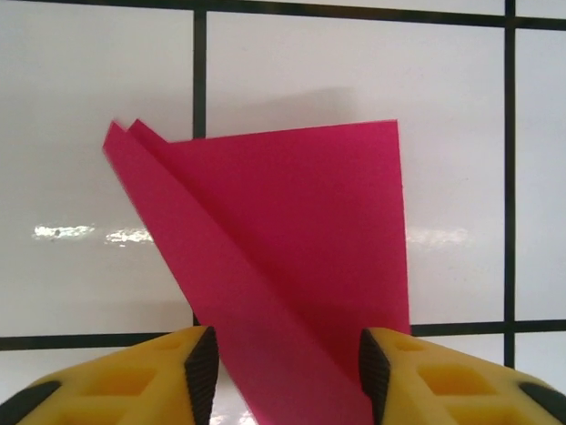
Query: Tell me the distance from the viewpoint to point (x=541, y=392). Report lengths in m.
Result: About 0.061 meters from the camera.
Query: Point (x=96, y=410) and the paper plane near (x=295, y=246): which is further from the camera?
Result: The paper plane near (x=295, y=246), it's more distant.
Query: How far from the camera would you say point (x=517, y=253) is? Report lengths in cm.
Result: Approximately 11.7 centimeters.
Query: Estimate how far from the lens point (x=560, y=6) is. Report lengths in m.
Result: 0.118 meters.
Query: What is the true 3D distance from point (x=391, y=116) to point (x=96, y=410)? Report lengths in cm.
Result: The distance is about 10.5 centimeters.
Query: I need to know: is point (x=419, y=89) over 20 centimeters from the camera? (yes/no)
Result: No
